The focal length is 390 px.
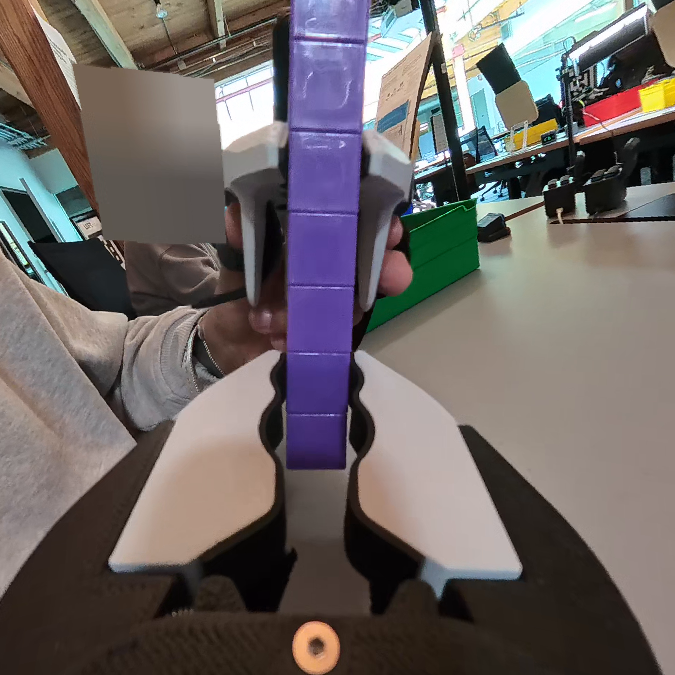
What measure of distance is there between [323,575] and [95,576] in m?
0.183

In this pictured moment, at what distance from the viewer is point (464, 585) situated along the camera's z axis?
0.196 feet

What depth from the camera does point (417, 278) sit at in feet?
1.900

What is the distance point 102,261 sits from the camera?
1338 millimetres

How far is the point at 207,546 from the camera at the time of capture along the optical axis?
6.2 centimetres

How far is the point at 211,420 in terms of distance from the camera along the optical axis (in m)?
0.092

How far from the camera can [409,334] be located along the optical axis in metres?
0.495

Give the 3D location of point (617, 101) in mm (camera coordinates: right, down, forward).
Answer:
(1482, -1227, 2317)

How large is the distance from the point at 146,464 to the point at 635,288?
46.7 cm

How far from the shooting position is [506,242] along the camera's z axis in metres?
0.746

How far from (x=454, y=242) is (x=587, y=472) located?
439 mm

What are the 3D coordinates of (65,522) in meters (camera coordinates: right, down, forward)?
(-0.049, 0.033, 0.064)

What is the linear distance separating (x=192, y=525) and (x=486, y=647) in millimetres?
49

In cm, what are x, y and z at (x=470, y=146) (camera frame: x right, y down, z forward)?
(165.1, -233.5, 530.6)

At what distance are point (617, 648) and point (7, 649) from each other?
8.4 centimetres

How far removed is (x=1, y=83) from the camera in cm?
429.7

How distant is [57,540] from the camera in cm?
6.1
